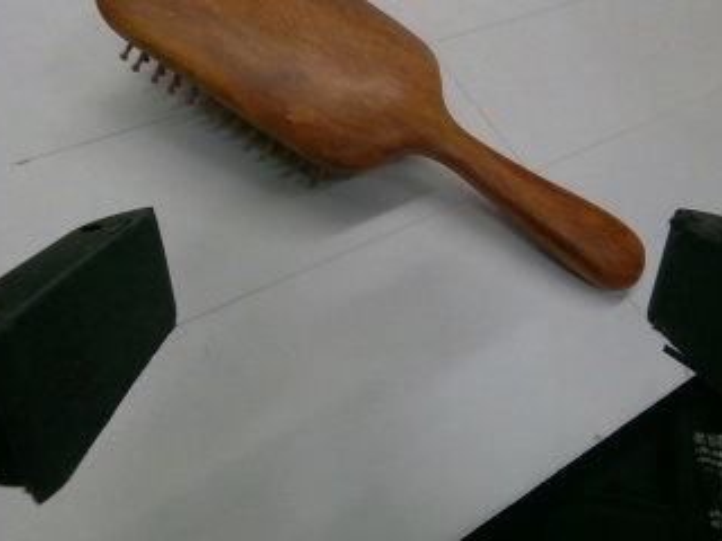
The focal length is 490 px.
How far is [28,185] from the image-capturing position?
19.6cm

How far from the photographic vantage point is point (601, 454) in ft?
0.576

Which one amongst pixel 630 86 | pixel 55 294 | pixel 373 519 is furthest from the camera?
pixel 630 86

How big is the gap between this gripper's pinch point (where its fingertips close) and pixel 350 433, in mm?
85

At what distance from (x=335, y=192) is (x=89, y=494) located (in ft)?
0.451

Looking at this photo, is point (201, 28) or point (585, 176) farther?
point (585, 176)

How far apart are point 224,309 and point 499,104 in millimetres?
166

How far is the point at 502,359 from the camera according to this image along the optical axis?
18.4 cm

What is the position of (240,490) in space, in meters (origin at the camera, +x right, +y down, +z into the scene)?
(-0.038, 0.069, 0.155)

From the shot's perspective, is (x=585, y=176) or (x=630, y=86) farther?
(x=630, y=86)

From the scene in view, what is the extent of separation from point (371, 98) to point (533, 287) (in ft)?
0.326

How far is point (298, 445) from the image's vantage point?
0.534 ft

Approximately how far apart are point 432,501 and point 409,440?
20 millimetres

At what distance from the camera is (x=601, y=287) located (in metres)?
0.200

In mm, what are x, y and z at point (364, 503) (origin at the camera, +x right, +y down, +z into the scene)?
(1, 75, 157)

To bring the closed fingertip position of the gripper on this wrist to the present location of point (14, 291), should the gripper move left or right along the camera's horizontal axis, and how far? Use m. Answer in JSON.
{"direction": "left", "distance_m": 0.052}

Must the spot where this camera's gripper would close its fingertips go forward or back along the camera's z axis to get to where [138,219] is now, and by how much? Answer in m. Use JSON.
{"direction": "back", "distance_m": 0.026}

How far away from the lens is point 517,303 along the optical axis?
0.195 metres

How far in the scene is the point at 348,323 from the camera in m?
0.184

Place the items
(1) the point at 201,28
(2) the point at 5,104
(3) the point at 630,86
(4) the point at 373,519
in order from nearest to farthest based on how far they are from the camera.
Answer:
(4) the point at 373,519 → (1) the point at 201,28 → (2) the point at 5,104 → (3) the point at 630,86

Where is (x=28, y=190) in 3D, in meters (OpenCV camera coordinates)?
(-0.130, -0.031, 0.195)

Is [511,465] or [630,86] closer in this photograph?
[511,465]

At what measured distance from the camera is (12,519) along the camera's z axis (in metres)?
0.145

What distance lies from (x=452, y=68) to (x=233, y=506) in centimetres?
22.1

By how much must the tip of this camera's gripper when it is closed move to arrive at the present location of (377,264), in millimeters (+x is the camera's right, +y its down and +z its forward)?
(-1, 2, 88)

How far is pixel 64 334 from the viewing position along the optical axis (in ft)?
0.217

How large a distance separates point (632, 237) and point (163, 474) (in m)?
0.193
